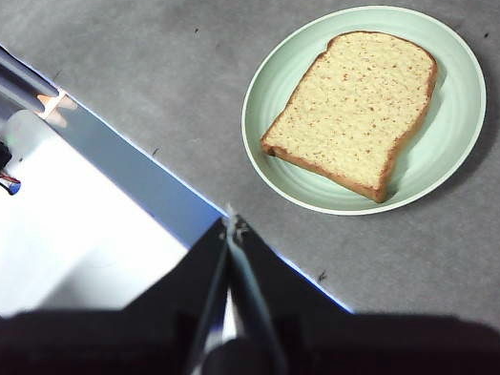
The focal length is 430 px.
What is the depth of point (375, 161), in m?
0.337
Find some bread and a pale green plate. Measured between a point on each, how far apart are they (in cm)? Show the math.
Bread: pixel (358, 105), depth ≈ 36.5 cm
Pale green plate: pixel (438, 150), depth ≈ 34.5 cm
Difference across the image ≈ 6.9 cm
Depth difference = 36.5 - 34.5 = 2.0 cm
Total distance = sqrt(difference across the image^2 + depth difference^2) = sqrt(6.9^2 + 2.0^2) = 7.2 cm
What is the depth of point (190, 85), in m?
0.480
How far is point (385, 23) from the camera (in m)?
0.390
